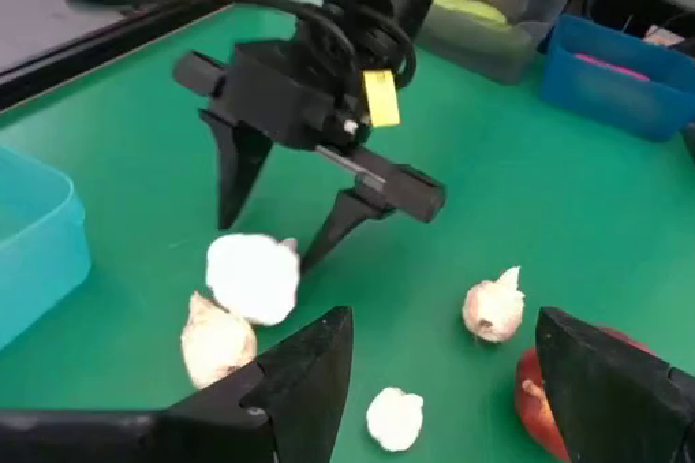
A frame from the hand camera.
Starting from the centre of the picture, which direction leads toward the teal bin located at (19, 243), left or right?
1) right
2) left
2
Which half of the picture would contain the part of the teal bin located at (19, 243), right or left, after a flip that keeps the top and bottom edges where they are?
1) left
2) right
2
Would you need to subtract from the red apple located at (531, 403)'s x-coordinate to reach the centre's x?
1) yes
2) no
1
